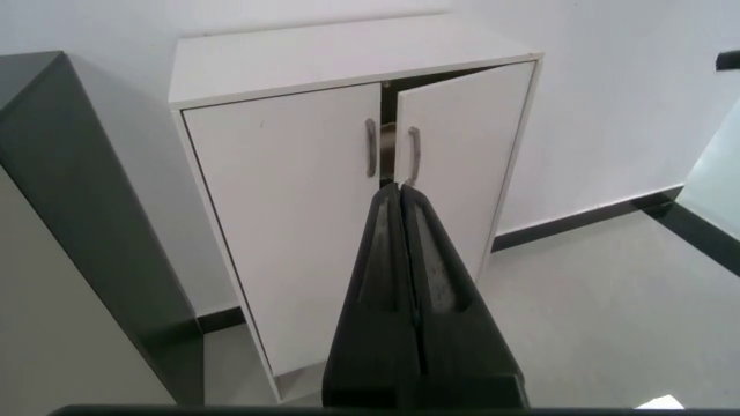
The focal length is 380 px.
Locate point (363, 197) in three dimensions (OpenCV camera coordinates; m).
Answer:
(-0.003, -0.022, 0.566)

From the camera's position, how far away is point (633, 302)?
3.568 feet

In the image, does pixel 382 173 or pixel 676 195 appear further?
pixel 676 195

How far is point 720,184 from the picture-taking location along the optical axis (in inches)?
50.54

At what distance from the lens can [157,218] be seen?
0.776m

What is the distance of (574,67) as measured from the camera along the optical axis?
35.61 inches

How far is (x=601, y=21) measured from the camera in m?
0.852

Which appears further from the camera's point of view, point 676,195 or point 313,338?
point 676,195

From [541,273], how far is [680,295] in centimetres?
39.8

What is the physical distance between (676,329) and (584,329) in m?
0.264

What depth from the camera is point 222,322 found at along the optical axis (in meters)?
1.005

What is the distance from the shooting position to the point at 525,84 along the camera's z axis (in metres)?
0.535

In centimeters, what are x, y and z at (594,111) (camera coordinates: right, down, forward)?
(61.5, -26.9, 101.9)

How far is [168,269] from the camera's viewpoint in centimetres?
83.2

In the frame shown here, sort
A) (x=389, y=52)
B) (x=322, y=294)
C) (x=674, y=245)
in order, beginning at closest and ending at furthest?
(x=389, y=52)
(x=322, y=294)
(x=674, y=245)

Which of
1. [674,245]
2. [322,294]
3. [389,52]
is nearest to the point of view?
[389,52]

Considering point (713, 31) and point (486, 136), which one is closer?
point (486, 136)

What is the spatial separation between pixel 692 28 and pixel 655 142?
1.170 ft

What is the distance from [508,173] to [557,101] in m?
0.459

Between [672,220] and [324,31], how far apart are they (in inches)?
56.58

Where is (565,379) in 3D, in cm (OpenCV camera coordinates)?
(49.3, 41.1, 93.4)

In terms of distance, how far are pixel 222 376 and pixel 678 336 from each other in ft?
3.933

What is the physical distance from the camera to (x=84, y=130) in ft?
1.887
